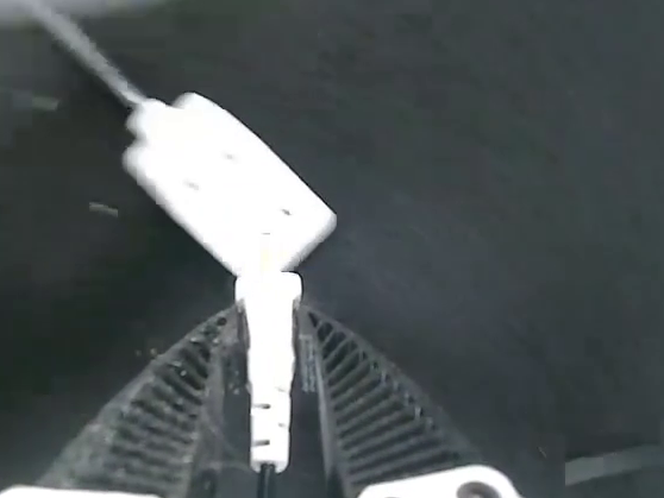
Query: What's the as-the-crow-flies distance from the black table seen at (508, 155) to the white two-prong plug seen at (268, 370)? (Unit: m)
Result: ~0.11 m
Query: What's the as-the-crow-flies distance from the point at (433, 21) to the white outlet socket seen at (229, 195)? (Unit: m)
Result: ~0.09 m
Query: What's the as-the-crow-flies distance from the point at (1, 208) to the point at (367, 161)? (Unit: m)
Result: ~0.11 m
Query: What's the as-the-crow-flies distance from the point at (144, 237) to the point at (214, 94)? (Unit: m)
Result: ~0.05 m
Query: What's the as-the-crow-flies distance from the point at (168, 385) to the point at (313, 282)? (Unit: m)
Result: ~0.07 m
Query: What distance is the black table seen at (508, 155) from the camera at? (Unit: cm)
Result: Close to 18 cm.
